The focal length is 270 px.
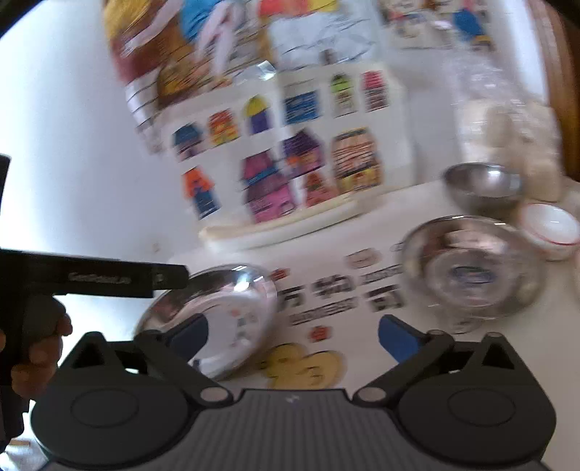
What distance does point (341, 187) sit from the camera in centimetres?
40.7

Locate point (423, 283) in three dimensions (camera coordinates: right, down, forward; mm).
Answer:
(129, 33, 245)

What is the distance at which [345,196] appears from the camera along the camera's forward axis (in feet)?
1.243

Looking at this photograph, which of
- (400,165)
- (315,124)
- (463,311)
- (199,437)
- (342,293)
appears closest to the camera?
(199,437)

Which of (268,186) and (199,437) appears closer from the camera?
(199,437)

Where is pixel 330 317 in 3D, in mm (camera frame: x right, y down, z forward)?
(34, 63, 246)

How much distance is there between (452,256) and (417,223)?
0.082m

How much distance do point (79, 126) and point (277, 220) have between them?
1.228 ft

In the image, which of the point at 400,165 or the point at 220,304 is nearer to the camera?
the point at 220,304

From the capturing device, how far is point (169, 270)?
18.0cm

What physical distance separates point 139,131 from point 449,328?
45.5 cm

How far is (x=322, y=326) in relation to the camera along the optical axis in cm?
24.0

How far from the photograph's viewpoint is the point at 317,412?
0.050m

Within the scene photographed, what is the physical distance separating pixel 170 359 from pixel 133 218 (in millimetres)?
414

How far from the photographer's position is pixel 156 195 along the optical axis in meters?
0.382

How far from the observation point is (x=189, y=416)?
0.046 metres

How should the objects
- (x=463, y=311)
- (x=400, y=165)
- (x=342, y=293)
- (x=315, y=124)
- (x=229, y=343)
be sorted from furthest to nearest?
(x=400, y=165) → (x=315, y=124) → (x=342, y=293) → (x=229, y=343) → (x=463, y=311)

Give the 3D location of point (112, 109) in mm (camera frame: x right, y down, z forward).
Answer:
(-277, -214, 298)

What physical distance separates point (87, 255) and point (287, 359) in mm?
459

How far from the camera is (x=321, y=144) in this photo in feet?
1.221

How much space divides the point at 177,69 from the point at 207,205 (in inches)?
8.56

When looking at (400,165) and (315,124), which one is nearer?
(315,124)

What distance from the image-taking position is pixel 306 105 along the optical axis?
0.340 metres
